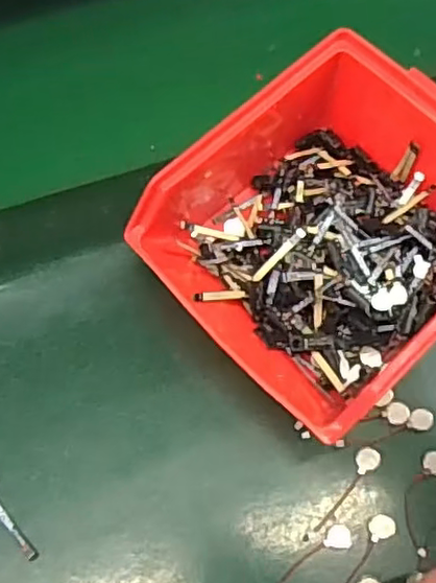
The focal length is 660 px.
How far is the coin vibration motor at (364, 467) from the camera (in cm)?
26.8
